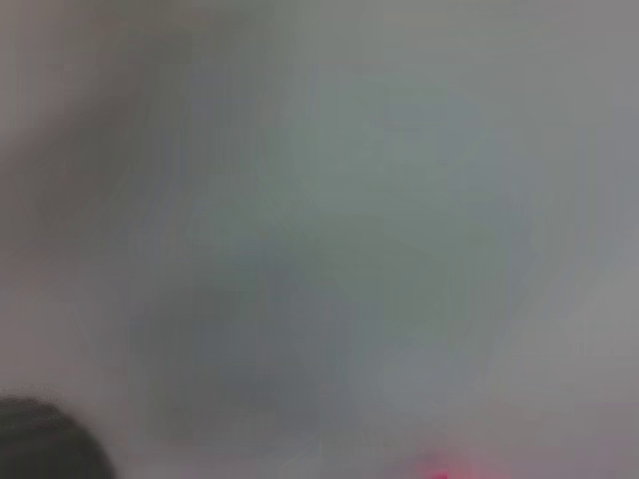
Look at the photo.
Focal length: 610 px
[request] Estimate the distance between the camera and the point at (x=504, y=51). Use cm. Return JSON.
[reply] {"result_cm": 22.6}
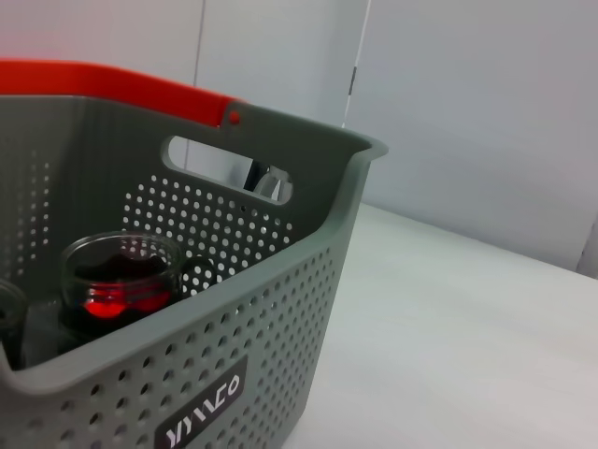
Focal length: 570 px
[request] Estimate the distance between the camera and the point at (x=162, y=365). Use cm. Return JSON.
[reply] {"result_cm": 19.0}
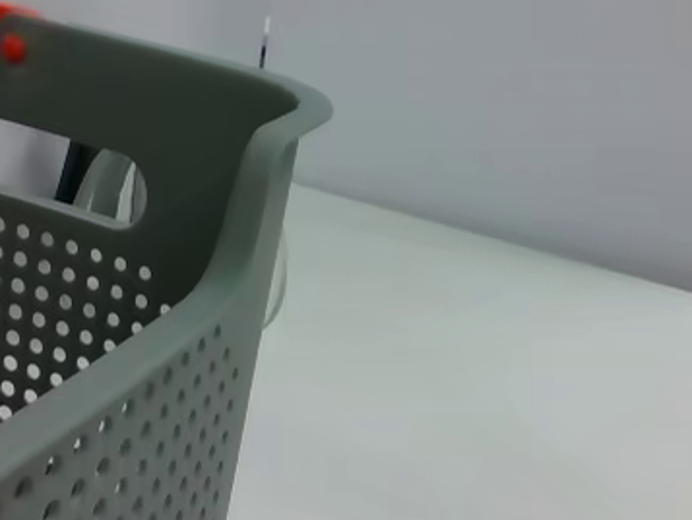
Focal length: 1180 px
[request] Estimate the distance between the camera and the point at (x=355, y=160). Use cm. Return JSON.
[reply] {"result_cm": 91.8}
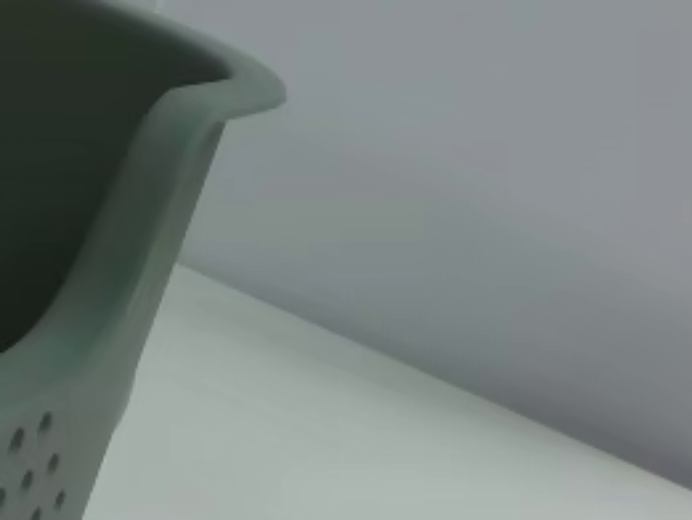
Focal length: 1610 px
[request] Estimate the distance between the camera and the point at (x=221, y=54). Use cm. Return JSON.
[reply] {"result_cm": 29.2}
